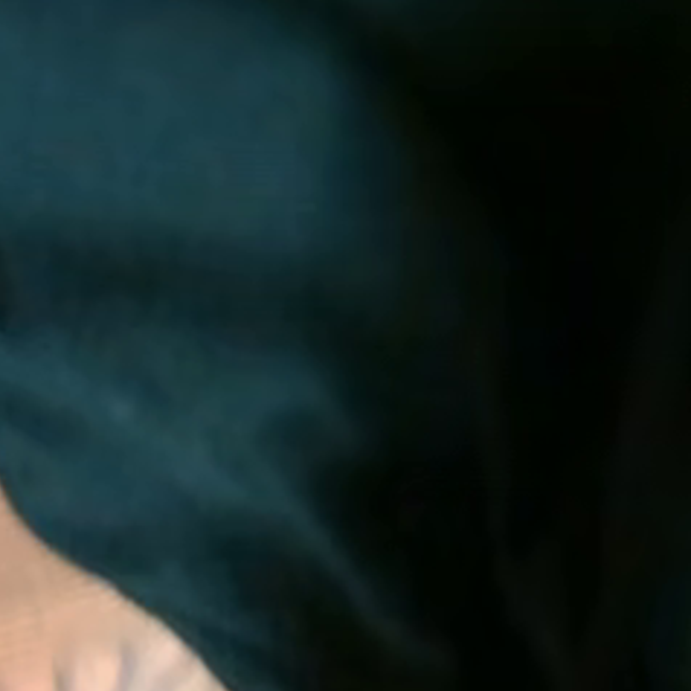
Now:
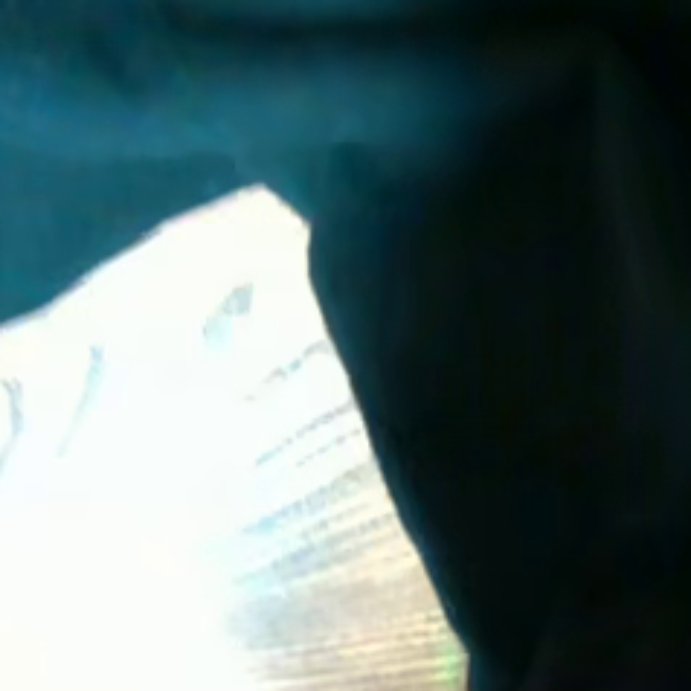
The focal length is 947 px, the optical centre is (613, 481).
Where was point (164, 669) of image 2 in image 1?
out of view
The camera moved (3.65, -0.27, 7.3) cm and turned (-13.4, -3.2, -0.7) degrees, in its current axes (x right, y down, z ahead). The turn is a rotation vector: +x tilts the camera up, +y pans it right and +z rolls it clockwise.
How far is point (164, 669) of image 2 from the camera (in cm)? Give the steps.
Same point in image 1: out of view, so can't triangulate
Estimated depth ~ 34.5 cm
